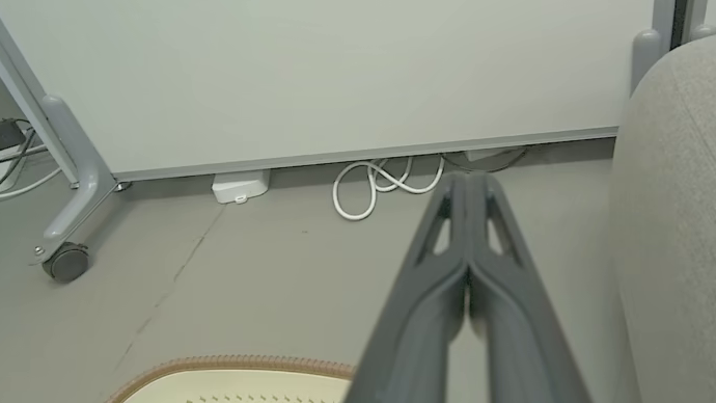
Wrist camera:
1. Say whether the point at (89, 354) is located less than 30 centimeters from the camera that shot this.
No
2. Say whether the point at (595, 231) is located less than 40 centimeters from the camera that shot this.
No
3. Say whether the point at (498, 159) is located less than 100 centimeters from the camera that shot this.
Yes
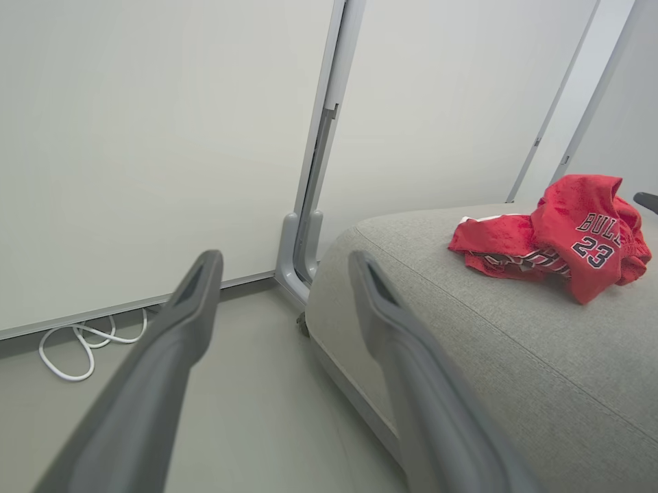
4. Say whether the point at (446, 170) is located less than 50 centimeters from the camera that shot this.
No
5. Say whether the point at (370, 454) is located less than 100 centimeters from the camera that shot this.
Yes
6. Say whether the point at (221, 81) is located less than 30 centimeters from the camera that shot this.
No
